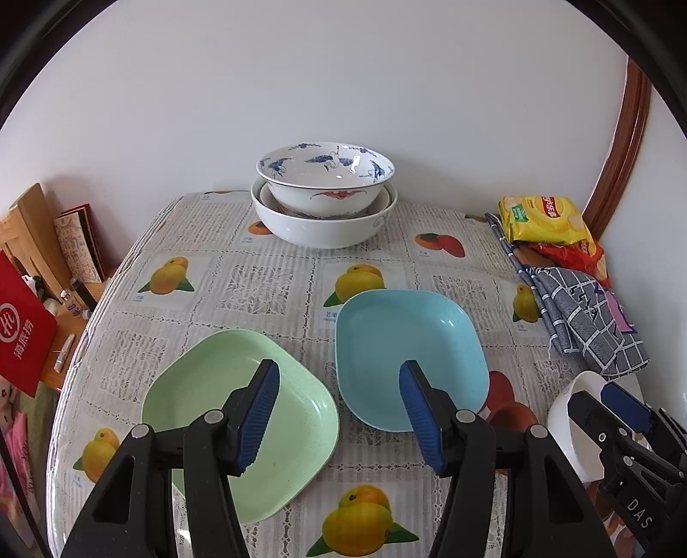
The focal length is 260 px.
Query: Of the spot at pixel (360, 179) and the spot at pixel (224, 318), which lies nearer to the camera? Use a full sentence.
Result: Between the spot at pixel (360, 179) and the spot at pixel (224, 318), the one more in the foreground is the spot at pixel (224, 318).
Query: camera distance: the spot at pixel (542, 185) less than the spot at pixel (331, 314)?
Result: No.
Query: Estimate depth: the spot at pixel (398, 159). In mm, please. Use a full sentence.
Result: The range from the camera to the spot at pixel (398, 159) is 411 mm.
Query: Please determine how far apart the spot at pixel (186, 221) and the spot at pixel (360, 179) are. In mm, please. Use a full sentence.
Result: The real-world distance between the spot at pixel (186, 221) and the spot at pixel (360, 179) is approximately 290 mm.
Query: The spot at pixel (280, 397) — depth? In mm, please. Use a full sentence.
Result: Along the camera's viewing axis, the spot at pixel (280, 397) is 207 mm out.
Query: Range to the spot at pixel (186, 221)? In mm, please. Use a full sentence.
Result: The camera is separated from the spot at pixel (186, 221) by 373 mm.
